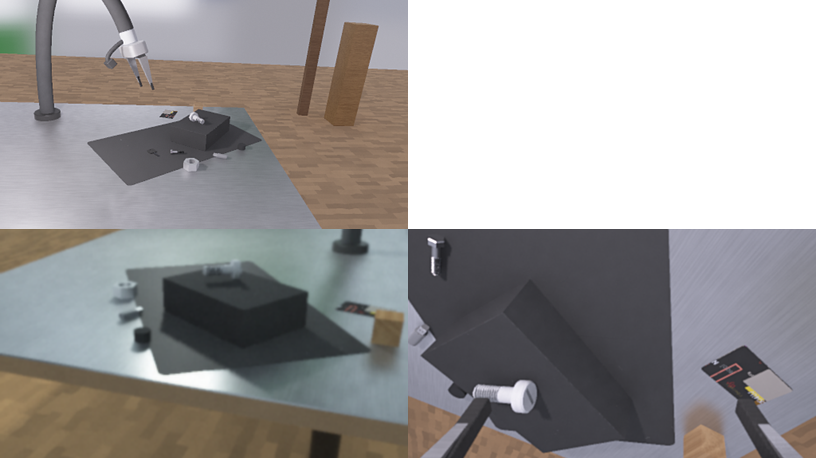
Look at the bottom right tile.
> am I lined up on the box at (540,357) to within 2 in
No
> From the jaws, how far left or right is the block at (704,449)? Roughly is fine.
11 cm right
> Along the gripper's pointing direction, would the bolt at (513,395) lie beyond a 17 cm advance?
No
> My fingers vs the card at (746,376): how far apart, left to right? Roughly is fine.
14 cm right
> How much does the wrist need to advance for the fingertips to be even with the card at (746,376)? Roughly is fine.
16 cm
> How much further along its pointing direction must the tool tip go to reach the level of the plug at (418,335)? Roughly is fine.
22 cm
